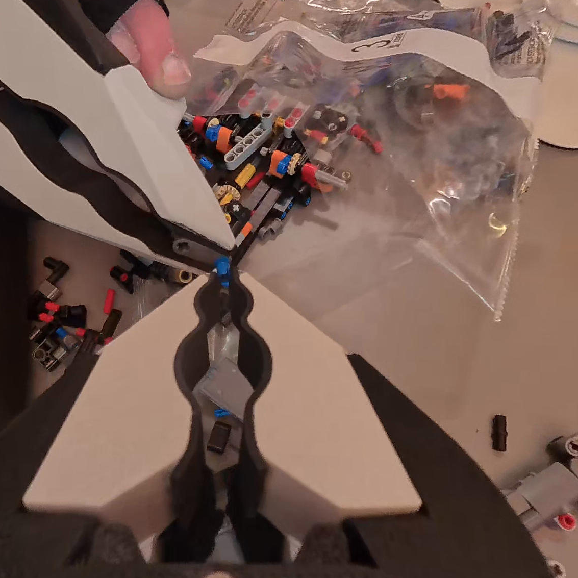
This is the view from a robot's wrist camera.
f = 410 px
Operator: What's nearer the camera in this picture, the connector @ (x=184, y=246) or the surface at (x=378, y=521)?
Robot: Between the connector @ (x=184, y=246) and the surface at (x=378, y=521), the one that comes first in depth is the surface at (x=378, y=521).
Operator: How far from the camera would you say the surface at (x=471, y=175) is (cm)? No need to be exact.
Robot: The camera is separated from the surface at (x=471, y=175) by 26 cm.
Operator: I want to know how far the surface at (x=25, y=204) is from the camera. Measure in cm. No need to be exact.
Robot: Relative to the camera, the surface at (x=25, y=204) sits at a depth of 14 cm.
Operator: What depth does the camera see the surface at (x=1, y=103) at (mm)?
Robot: Looking through the camera, the surface at (x=1, y=103) is about 127 mm away.
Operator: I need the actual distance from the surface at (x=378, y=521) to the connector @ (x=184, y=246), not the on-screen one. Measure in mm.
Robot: The distance of the surface at (x=378, y=521) from the connector @ (x=184, y=246) is about 107 mm.
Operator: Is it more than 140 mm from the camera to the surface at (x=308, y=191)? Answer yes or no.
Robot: Yes.
